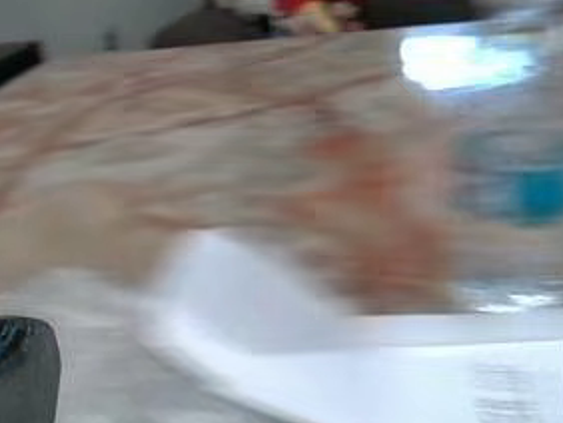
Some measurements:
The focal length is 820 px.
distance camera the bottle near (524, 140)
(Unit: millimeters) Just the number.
302

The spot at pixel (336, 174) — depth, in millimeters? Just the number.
501

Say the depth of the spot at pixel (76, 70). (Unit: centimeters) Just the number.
88.8

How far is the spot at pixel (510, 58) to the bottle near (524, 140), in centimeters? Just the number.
3.0

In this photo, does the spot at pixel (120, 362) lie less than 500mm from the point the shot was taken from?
yes

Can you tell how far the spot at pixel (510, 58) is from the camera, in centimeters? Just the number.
30.1

